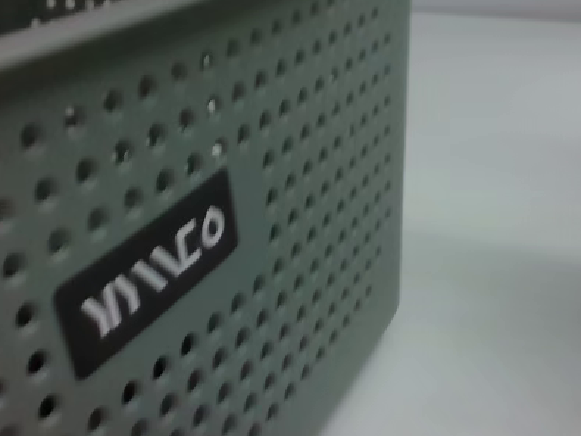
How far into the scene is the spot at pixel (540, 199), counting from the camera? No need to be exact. 450 millimeters
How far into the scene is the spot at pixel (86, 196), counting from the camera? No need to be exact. 167 millimeters
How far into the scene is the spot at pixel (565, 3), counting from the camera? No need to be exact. 773 millimeters
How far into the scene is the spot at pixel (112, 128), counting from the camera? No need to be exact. 171 millimeters
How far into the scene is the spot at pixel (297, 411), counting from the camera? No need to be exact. 263 millimeters
